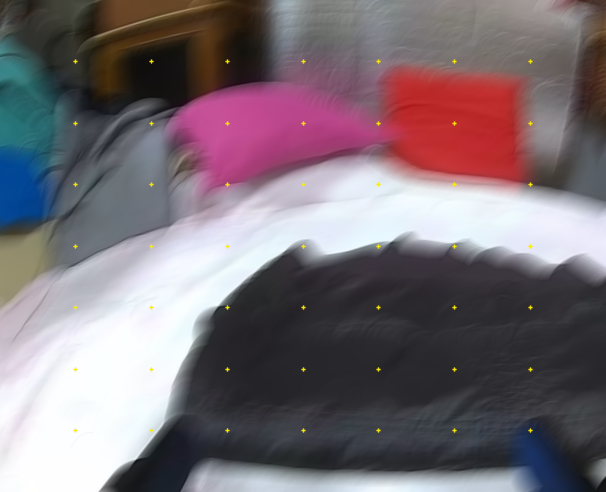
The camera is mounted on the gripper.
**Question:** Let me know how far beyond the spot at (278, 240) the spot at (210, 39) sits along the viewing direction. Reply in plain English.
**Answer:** By about 10.3 inches.

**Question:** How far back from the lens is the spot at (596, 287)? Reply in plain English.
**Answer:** The spot at (596, 287) sits about 15.2 inches away.

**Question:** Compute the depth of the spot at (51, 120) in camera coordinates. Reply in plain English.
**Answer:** That's 25.0 inches.

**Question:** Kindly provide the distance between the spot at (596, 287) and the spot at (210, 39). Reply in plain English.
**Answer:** My estimate is 38.4 inches.

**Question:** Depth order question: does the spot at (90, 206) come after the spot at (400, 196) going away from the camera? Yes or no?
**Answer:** No.

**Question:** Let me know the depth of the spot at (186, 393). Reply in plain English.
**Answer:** The depth is 11.0 inches.

